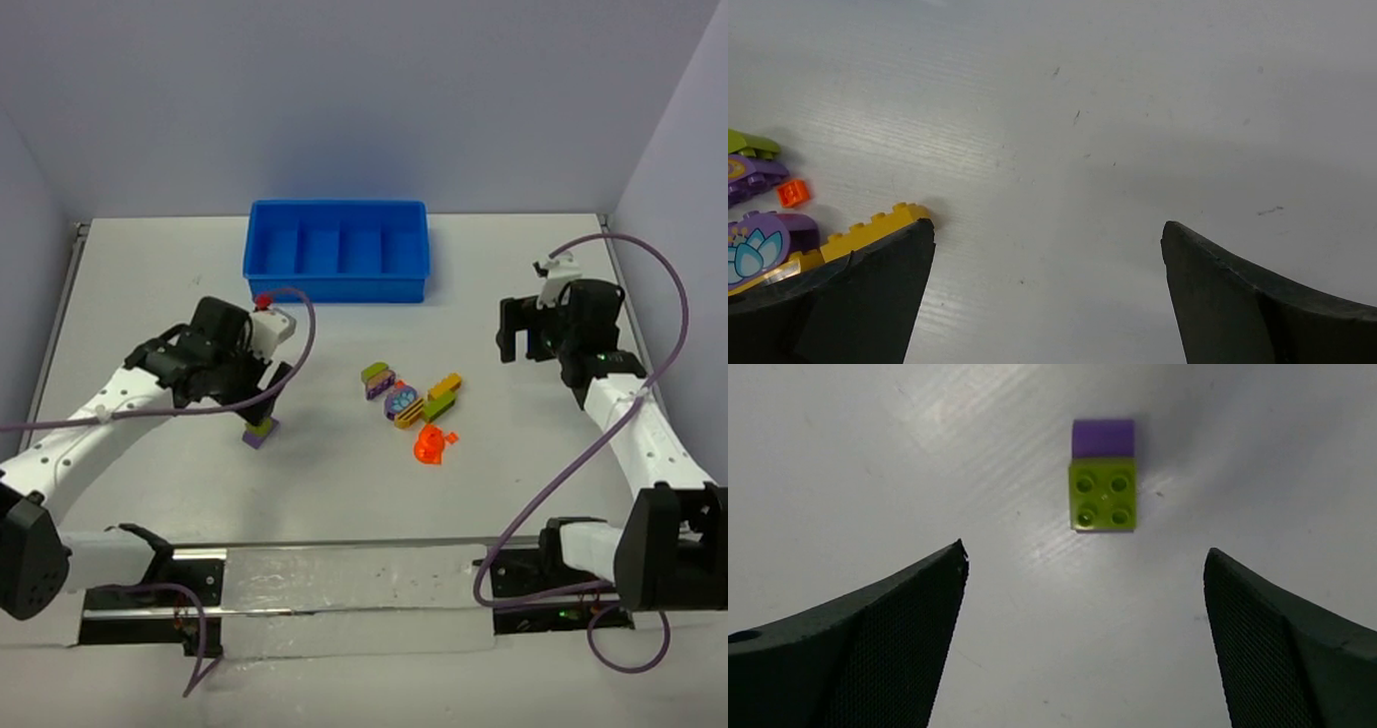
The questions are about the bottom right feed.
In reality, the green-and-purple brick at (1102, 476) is 3.1 cm wide.
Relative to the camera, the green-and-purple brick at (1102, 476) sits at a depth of 21.4 cm.
